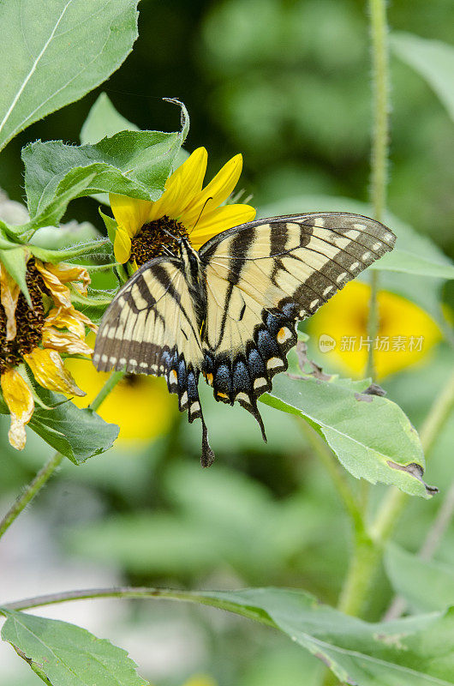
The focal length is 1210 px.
Question: How far back from the lens is the green leaf @ (x=356, y=429) in mm? A rough figure will do. Number only.
Answer: 314

